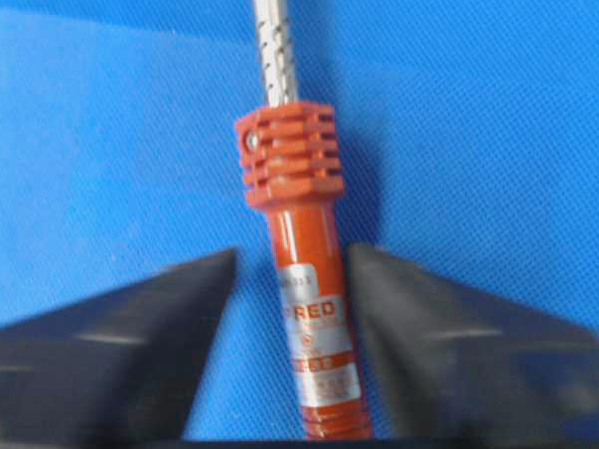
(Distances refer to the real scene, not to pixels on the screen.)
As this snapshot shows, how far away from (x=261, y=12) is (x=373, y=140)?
0.135 ft

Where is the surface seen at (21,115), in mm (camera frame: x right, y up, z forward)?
(-74, 29, 172)

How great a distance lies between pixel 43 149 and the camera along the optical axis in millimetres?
170

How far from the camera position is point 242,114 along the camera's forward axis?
0.163 metres

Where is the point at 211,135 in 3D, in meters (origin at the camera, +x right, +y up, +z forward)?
(-0.022, 0.022, 0.164)

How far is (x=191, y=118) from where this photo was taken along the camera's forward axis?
16.5 cm

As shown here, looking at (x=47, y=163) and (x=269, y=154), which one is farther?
(x=47, y=163)

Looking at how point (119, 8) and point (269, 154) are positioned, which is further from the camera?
point (119, 8)

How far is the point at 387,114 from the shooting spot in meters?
0.159

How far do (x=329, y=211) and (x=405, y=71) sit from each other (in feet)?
0.130

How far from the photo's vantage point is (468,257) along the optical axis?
0.504 feet

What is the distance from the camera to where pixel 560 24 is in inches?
6.12

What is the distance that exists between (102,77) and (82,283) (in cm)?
5.4

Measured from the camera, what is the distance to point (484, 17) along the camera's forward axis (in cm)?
15.8

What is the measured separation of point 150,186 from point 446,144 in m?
0.075

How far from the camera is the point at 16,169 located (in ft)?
0.559

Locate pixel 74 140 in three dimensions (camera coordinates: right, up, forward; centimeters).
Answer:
(-5.9, 2.2, 16.9)

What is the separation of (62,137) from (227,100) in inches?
1.79

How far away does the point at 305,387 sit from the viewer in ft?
0.499

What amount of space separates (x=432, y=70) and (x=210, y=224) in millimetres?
67
